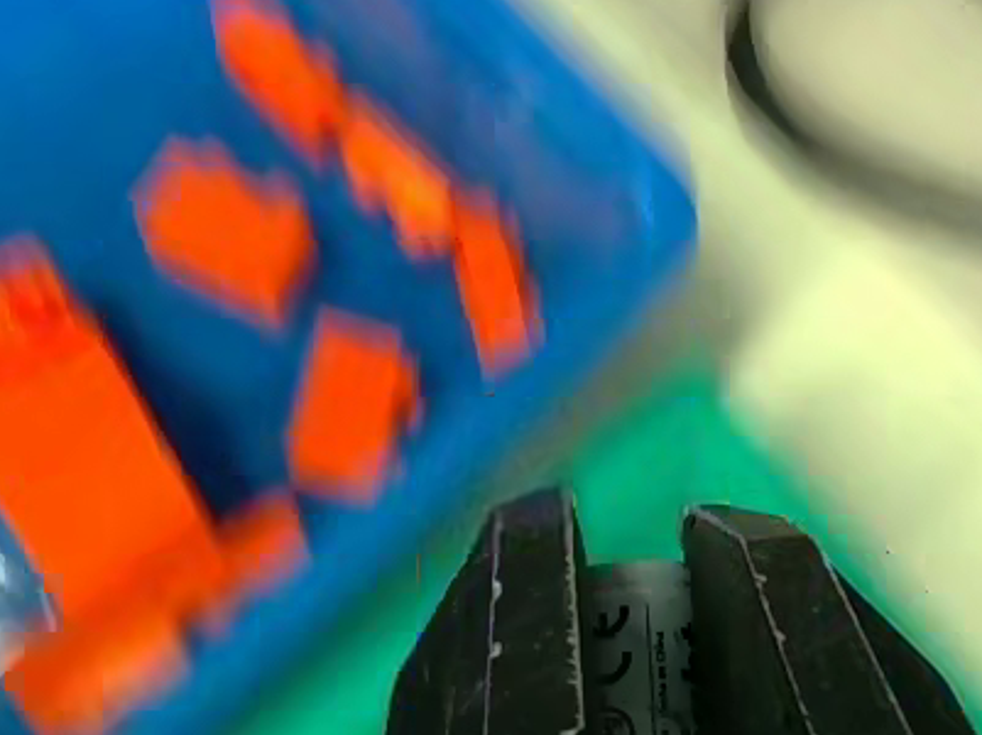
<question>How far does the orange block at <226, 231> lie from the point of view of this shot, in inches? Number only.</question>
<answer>8</answer>
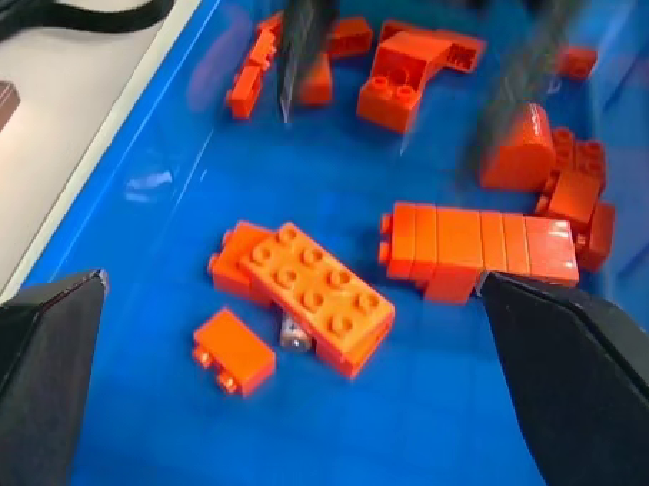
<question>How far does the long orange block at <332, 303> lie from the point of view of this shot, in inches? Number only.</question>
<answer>8</answer>
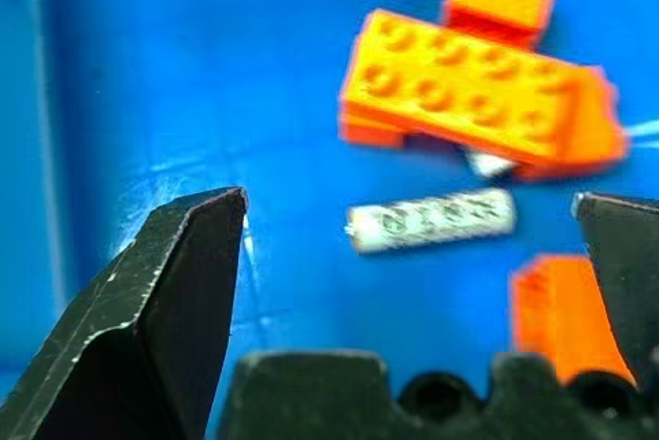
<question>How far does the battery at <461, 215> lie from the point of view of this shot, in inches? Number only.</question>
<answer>6</answer>
